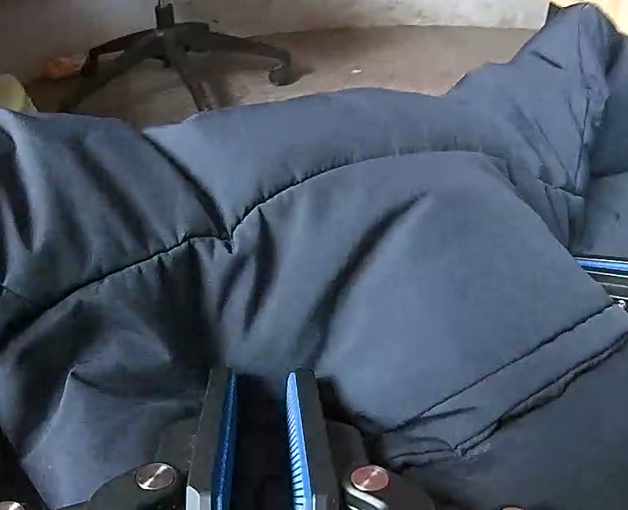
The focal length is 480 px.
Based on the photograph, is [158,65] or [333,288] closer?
[333,288]

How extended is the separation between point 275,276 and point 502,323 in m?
0.063

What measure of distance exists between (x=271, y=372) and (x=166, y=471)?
0.151ft

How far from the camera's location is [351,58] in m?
1.456

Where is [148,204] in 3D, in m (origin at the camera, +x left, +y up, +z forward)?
(0.044, 0.014, 0.122)

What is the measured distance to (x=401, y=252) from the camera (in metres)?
0.129

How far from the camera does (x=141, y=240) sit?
11.8cm

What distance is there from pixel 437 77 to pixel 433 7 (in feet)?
1.663

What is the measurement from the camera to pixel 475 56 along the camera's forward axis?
1.590 metres

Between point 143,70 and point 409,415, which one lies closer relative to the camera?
point 409,415

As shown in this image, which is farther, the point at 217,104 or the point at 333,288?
the point at 217,104

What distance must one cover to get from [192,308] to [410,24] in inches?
74.93

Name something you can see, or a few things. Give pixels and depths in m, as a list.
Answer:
- large dark navy padded jacket [98,237]: 0.113 m

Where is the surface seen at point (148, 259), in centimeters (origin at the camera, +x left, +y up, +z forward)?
(4.2, -0.1, 11.5)

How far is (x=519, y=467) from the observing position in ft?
0.344

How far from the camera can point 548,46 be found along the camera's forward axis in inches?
7.79

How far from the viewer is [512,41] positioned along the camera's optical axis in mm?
1760

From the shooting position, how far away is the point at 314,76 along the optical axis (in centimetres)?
135.1
